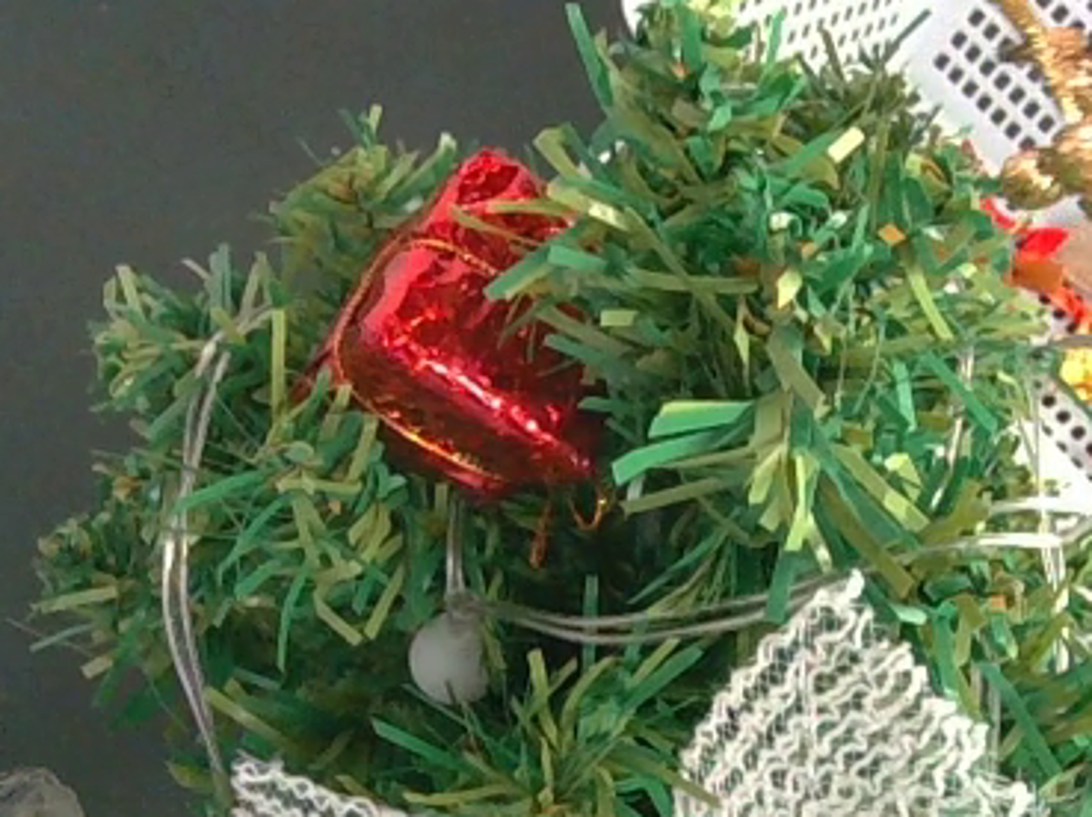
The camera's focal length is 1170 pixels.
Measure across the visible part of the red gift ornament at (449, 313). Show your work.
True span ≈ 4.1 cm
Edges: (432, 202), (477, 492)
Span in the image = √((477 - 432)² + (492 - 202)²) = 293 px
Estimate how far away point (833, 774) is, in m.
0.12
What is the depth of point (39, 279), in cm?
41.3
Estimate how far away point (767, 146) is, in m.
0.11
